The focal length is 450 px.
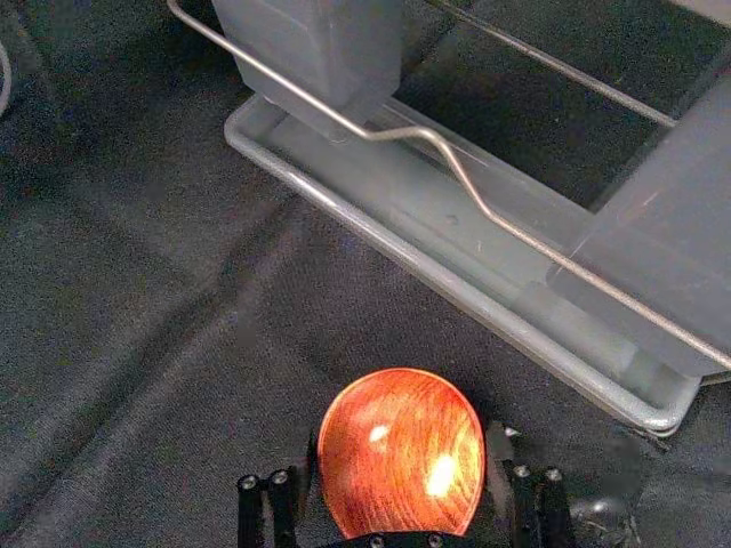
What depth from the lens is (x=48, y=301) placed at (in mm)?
208

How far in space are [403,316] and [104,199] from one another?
0.162 meters

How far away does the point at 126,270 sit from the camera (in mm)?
213

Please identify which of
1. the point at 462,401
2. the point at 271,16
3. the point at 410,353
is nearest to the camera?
the point at 271,16

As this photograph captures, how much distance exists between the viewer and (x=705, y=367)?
0.135 meters

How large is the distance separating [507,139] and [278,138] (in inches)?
4.74

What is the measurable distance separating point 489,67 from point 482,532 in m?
0.235

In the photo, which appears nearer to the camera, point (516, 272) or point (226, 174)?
point (516, 272)

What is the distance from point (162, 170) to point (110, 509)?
0.158 m

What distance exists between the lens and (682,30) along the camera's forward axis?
26.6cm

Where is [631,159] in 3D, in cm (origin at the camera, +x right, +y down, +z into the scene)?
(13.8, -6.0, 23.2)

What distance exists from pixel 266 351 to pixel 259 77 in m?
0.114

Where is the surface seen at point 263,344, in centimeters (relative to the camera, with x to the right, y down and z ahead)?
(-4.5, 3.1, 19.9)

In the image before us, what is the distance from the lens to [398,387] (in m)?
0.168

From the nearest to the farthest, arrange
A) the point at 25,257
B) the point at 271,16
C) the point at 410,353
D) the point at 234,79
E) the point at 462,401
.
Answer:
1. the point at 271,16
2. the point at 462,401
3. the point at 410,353
4. the point at 25,257
5. the point at 234,79

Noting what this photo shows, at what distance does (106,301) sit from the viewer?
0.681 feet

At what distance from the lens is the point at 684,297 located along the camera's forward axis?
11.7 cm

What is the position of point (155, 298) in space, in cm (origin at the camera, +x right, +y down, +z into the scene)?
(-9.7, 1.1, 20.8)

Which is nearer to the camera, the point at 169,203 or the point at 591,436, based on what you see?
the point at 591,436

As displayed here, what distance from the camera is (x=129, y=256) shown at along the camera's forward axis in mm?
215

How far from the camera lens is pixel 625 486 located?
0.575ft

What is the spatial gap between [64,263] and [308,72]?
0.154 meters

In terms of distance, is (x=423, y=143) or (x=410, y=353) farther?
(x=423, y=143)
